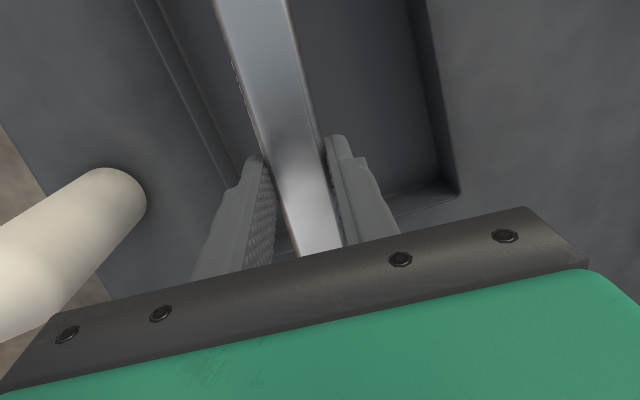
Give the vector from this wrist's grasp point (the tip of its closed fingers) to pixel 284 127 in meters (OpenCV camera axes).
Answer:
(-0.006, -0.015, -0.027)

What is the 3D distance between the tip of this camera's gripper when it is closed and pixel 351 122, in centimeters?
19.3

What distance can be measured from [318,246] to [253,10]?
0.115 m

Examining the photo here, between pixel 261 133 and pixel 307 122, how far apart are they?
0.85 inches

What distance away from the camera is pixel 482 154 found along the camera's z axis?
0.388 m

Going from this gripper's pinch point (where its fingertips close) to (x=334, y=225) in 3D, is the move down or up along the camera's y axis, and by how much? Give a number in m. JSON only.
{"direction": "down", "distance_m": 0.032}

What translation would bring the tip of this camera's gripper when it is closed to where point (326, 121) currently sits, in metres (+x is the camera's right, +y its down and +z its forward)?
(0.017, -0.063, 0.175)

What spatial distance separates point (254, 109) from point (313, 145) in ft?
0.102

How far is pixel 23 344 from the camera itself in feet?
4.544

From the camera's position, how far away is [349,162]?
0.141m

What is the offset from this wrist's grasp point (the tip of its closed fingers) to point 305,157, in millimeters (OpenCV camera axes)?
(4, -2, -20)

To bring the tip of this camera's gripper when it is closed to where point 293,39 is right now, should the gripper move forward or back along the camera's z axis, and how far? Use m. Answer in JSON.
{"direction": "back", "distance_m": 0.043}

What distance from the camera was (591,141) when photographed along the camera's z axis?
15.31 inches

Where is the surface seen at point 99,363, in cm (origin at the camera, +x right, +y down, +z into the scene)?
(-4.1, 3.0, 6.4)

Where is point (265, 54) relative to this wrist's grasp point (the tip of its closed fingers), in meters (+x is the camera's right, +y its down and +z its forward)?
(-0.012, -0.042, -0.042)

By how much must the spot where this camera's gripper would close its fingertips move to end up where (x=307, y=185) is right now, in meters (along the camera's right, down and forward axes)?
(0.004, 0.011, -0.013)

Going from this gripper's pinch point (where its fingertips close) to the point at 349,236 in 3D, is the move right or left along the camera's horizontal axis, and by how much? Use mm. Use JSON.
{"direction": "right", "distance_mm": 19}

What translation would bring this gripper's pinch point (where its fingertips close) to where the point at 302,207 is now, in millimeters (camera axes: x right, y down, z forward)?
(2, 22, -8)

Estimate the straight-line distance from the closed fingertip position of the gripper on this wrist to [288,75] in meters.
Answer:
0.051

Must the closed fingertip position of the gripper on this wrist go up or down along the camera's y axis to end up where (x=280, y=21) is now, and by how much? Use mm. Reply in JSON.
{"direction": "up", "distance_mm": 53}
